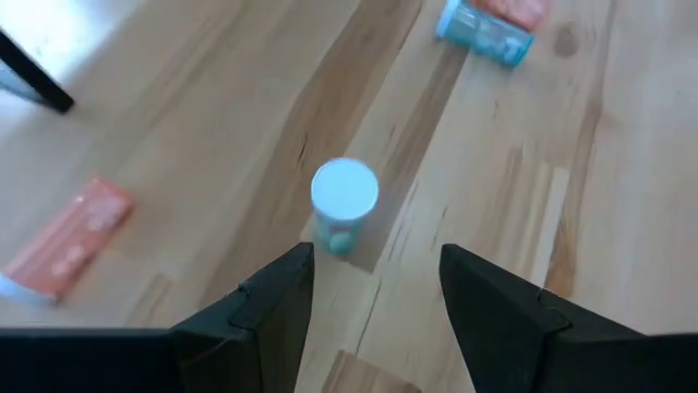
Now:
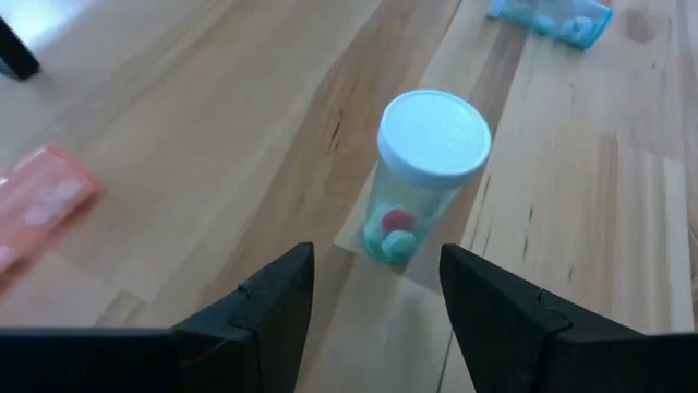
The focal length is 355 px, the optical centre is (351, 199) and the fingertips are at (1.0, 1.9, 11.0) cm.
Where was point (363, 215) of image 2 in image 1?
[316, 221]
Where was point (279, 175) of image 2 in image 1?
[260, 188]
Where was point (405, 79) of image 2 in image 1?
[360, 101]
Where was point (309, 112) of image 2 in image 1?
[282, 136]
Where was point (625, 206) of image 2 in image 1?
[516, 207]
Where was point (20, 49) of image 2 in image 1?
[56, 89]
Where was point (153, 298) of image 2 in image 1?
[178, 280]
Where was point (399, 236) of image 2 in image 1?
[340, 236]
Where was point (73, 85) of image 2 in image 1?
[102, 117]
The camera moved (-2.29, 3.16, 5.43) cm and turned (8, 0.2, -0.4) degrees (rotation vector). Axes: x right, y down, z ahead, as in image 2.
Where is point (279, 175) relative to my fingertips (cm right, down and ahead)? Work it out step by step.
In image 1: (260, 188)
Lens distortion: small
Without the rotation = (260, 188) rotated by (-8, -0.2, 0.4) degrees = (258, 237)
Shift in y = 237 - 175 = 62 px
Pixels from centre = 237 - 199 = 38 px
Depth = (focal length * move down - pixels from centre * move ahead) / shift = (355 * 3.16 - 38 * 5.43) / 62 = (1121.8 - 206.34) / 62 = 915.46 / 62 = 14.8 cm
Right of the camera = (x - centre x) * depth / focal length = (279 - 351) * 14.8 / 355 = -3.0 cm
Down from the camera = (y - centre y) * depth / focal length = (175 - 199) * 14.8 / 355 = -1.0 cm
Offset = (right, down, depth) - fingertips = (-3.0, -1.0, 14.8) - (1.0, 1.9, 11.0) = (-4.0, -2.9, 3.8) cm
Is that point where the fingertips would close? no
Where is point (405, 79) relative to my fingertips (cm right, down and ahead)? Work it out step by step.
In image 1: (360, 101)
Lens distortion: small
Without the rotation = (360, 101) rotated by (-8, -0.2, 0.4) degrees = (359, 153)
Shift in y = 153 - 79 = 74 px
Pixels from centre = 153 - 199 = -46 px
Depth = (focal length * move down - pixels from centre * move ahead) / shift = (355 * 3.16 - (-46) * 5.43) / 74 = (1121.8 - (-249.78)) / 74 = 1371.58 / 74 = 18.5 cm
Right of the camera = (x - centre x) * depth / focal length = (405 - 351) * 18.5 / 355 = 2.8 cm
Down from the camera = (y - centre y) * depth / focal length = (79 - 199) * 18.5 / 355 = -6.3 cm
Offset = (right, down, depth) - fingertips = (2.8, -6.3, 18.5) - (1.0, 1.9, 11.0) = (1.8, -8.2, 7.5) cm
Is that point where the fingertips would close? no
